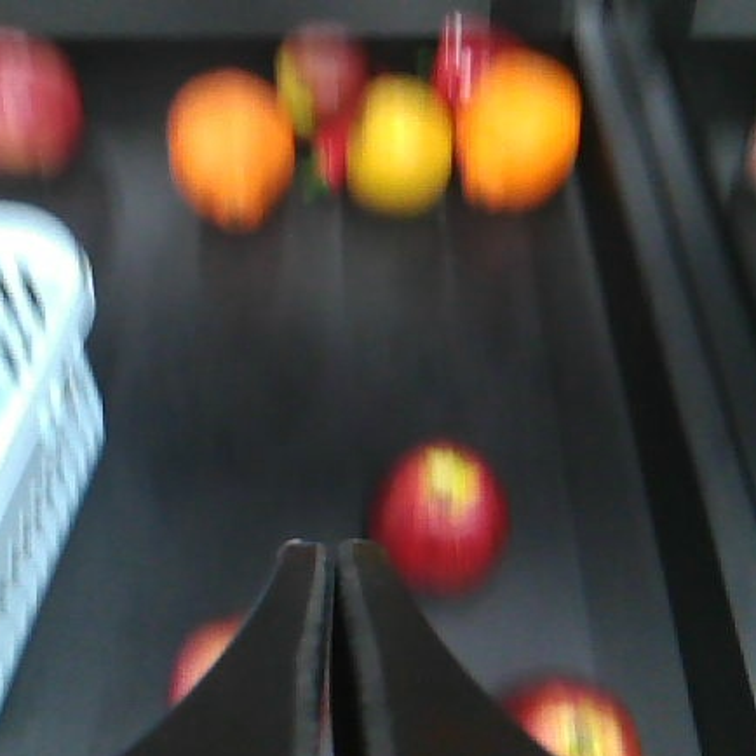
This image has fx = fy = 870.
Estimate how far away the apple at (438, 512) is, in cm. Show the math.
True size ≈ 8.1 cm
Endpoints: (399, 461), (487, 576)
Size in the image = √((487 - 399)² + (576 - 461)²) = 145 px
Depth = focal length · true size / size in the image = 870 · 8.1 / 145 = 48.6 cm
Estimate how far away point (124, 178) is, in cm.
68.8
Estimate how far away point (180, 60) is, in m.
0.762
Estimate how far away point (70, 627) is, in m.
0.477
